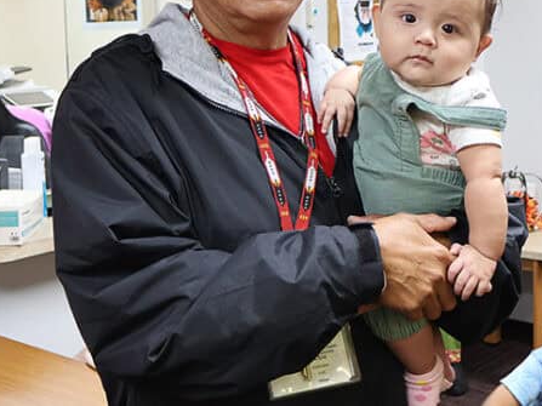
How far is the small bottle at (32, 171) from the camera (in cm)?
271.5
